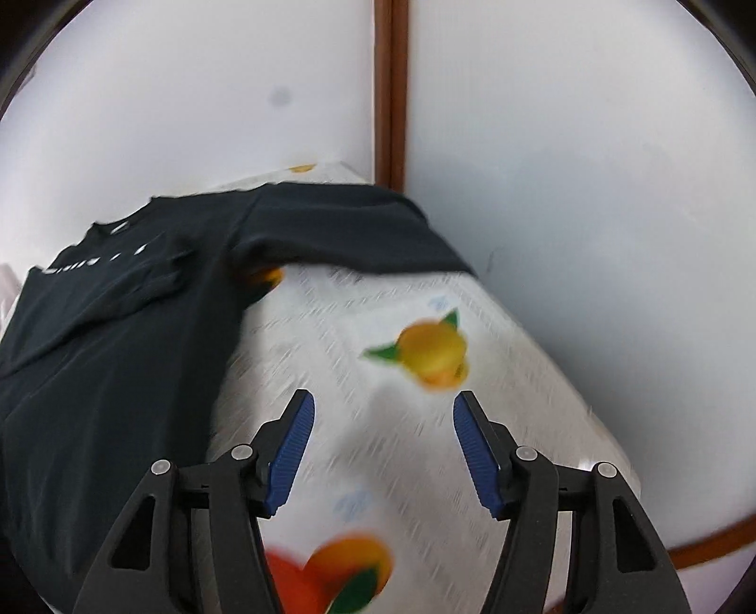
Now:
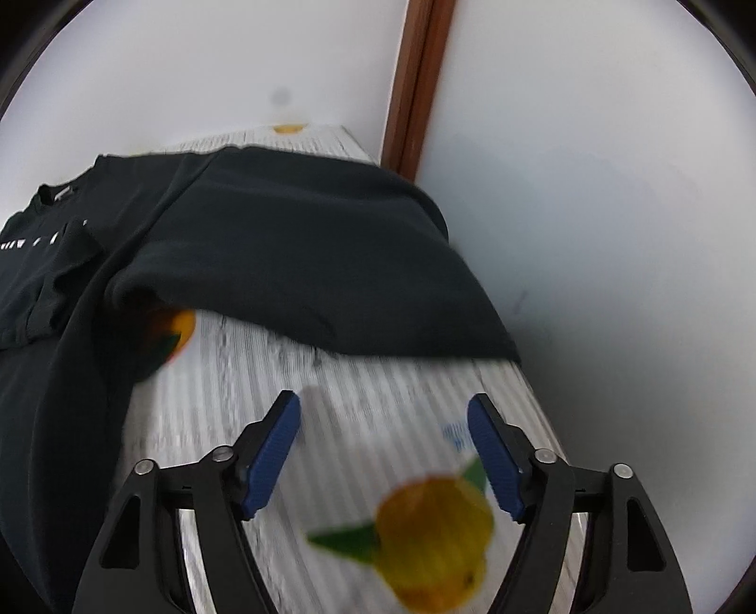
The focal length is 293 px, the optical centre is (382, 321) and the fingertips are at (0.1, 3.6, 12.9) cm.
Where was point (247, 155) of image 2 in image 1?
[283, 188]
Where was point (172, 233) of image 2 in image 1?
[254, 232]
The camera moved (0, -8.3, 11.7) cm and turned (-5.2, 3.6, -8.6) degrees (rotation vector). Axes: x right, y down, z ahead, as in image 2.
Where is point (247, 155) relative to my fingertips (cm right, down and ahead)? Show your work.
Match in image 1: (283, 188)
Lens distortion: too large to triangulate
Depth by eye: about 21.1 cm
Right of the camera: about -12.0 cm
Down from the camera: about -14.9 cm
Offset = (right, down, depth) - fingertips = (-12.0, -14.9, 21.1) - (0.1, 3.6, 12.9) = (-12.1, -18.5, 8.2) cm
Between the fingers? no
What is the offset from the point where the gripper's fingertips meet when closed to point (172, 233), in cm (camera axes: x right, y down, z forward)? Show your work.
Match in image 1: (254, 232)
Lens distortion: too large to triangulate
Depth by eye: about 14.8 cm
Right of the camera: about -13.7 cm
Down from the camera: about -5.8 cm
Offset = (right, down, depth) - fingertips = (-13.7, -5.8, 14.8) - (0.1, 3.6, 12.9) = (-13.8, -9.4, 1.9) cm
Between the fingers? no
